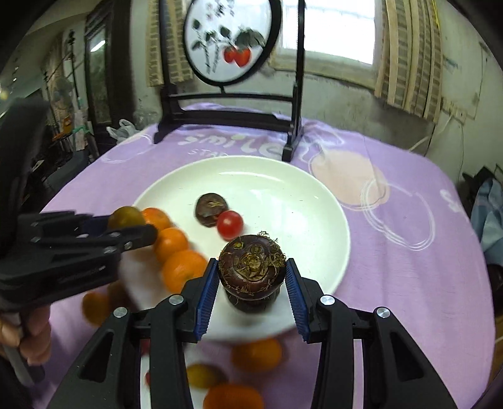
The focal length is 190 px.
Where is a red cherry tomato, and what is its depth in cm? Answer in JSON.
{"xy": [229, 223], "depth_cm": 20.1}
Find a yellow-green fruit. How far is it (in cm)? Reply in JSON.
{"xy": [201, 375], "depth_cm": 10.3}
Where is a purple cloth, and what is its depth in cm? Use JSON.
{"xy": [397, 182], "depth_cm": 28.6}
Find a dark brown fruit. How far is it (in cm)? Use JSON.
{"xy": [210, 205], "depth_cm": 22.3}
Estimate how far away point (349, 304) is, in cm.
16.2
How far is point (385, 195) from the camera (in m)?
0.26
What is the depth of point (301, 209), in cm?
24.6
